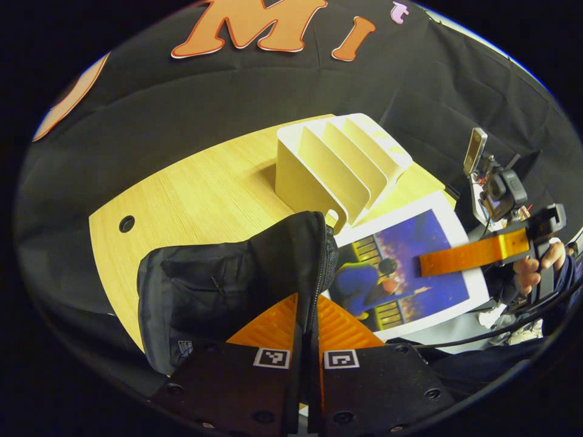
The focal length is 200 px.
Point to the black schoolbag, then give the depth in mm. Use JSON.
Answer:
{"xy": [221, 285], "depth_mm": 308}

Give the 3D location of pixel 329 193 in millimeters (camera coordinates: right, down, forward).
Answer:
(69, -51, 346)

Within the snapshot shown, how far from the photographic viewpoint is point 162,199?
463 mm

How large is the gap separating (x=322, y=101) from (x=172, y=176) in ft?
2.20

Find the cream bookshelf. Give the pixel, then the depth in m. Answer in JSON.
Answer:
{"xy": [342, 170], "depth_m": 0.407}

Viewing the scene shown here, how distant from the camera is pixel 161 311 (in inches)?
9.70

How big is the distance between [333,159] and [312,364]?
420mm

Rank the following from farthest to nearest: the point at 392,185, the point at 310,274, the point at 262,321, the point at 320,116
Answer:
the point at 320,116, the point at 392,185, the point at 310,274, the point at 262,321

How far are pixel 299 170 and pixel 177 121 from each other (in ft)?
1.25

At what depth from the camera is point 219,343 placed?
6.7 cm

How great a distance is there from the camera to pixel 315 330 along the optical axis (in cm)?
8.9

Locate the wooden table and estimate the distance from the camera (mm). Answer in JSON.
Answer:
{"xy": [190, 193], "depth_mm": 486}

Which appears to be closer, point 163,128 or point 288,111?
point 163,128

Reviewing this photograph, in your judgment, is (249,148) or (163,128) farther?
(249,148)

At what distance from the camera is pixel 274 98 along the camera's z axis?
0.55 metres

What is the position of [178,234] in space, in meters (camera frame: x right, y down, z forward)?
(-0.271, 0.041, 0.410)

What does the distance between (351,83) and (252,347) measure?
0.98 metres

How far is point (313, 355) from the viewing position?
0.223 ft

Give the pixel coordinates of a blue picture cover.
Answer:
(404, 267)

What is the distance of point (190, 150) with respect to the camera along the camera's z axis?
53.7cm

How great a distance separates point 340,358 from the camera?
59mm
